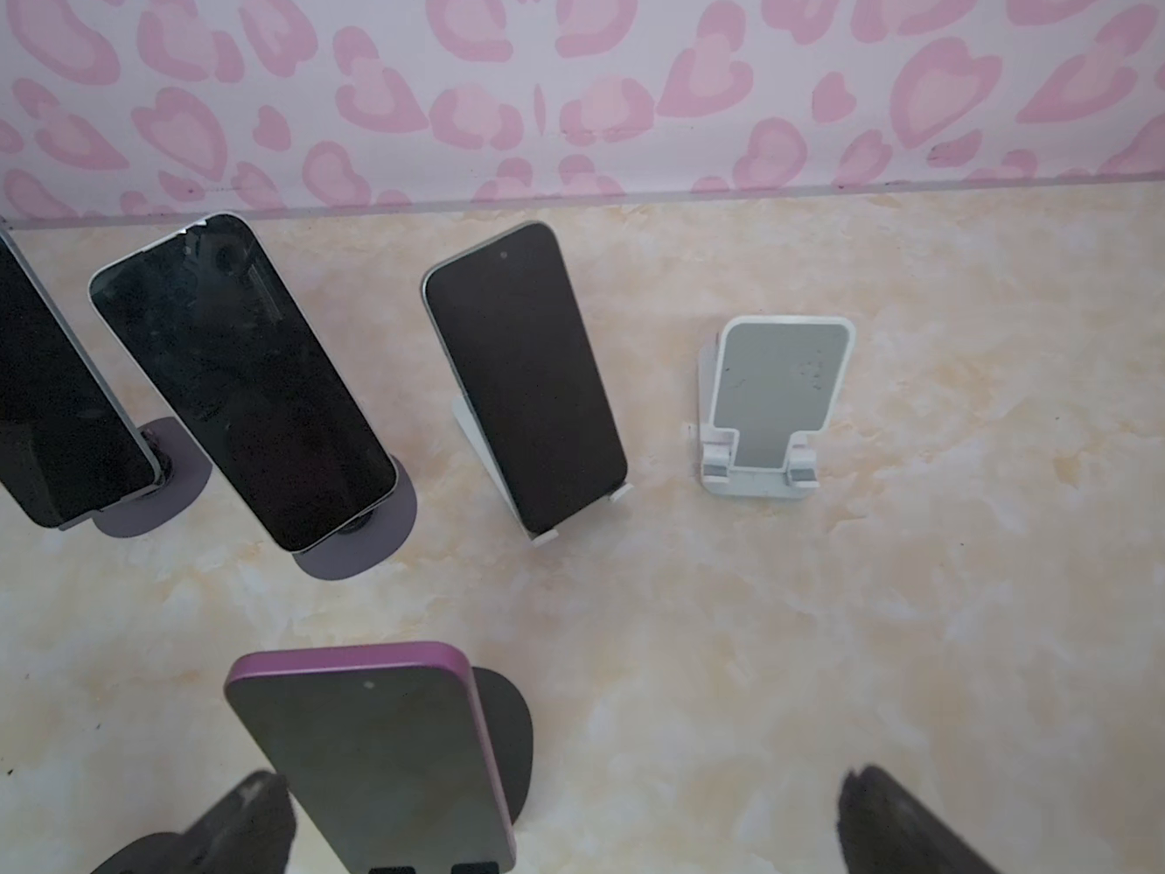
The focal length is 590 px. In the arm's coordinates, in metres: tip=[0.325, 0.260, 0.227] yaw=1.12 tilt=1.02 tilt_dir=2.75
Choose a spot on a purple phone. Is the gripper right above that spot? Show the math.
Purple phone: at (364, 719)
Spot straight below the gripper: (605, 840)
Gap right in the image ≈ -0.068 m
Gap up in the image ≈ 0.026 m
Image right, in the arm's axes = (cos(yaw), sin(yaw)) = (cos(1.12), sin(1.12)) = (0.436, 0.900)
Image up, in the arm's axes = (-sin(yaw), cos(yaw)) = (-0.900, 0.436)
Move = gap right * image right + gap up * image up = -0.068 * (0.436, 0.900) + 0.026 * (-0.900, 0.436) = (-0.053, -0.050) m
New position = tip + move = (0.325, 0.260) + (-0.053, -0.050) = (0.272, 0.210) m
Distance to move = sqrt((-0.053)^2 + (-0.050)^2) = 0.073 m
Lined up (within 0.02 m)? 0.073 >= 0.02, so no
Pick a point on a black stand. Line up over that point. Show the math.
Black stand: at (148, 515)
Spot straight below the gripper: (605, 840)
Gap right in the image ≈ -0.294 m
Gap up in the image ≈ 0.170 m
Image right, in the arm's axes = (cos(yaw), sin(yaw)) = (cos(1.12), sin(1.12)) = (0.436, 0.900)
Image up, in the arm's axes = (-sin(yaw), cos(yaw)) = (-0.900, 0.436)
Move = gap right * image right + gap up * image up = -0.294 * (0.436, 0.900) + 0.170 * (-0.900, 0.436) = (-0.281, -0.190) m
New position = tip + move = (0.325, 0.260) + (-0.281, -0.190) = (0.044, 0.070) m
Distance to move = sqrt((-0.281)^2 + (-0.190)^2) = 0.339 m
Lined up to begin with (within 0.02 m)? 0.339 >= 0.02, so no
